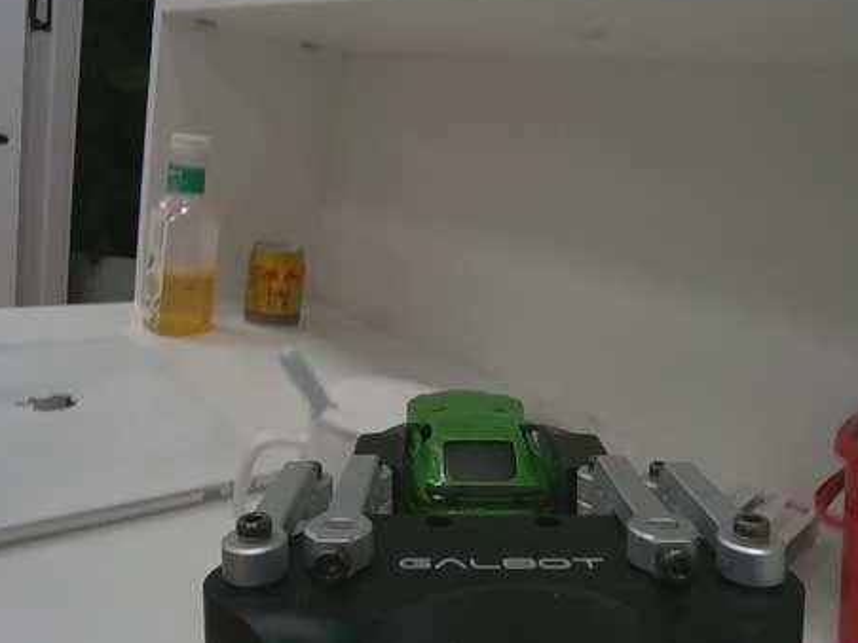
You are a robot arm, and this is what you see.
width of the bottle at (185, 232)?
Best guess: 6.9 centimeters.
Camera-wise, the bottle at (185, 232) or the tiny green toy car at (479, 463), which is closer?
It's the tiny green toy car.
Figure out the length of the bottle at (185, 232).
Roughly 20.4 centimeters.
